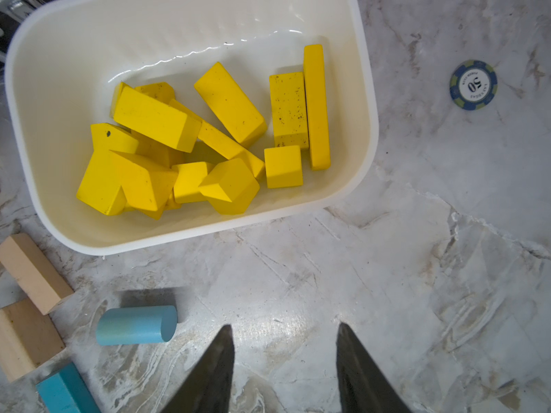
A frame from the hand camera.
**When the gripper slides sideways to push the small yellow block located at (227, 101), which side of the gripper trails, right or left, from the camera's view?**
right

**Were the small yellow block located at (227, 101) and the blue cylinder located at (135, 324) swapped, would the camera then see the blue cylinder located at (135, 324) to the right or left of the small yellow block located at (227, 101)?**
right

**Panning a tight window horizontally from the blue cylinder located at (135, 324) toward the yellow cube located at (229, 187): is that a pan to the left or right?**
right

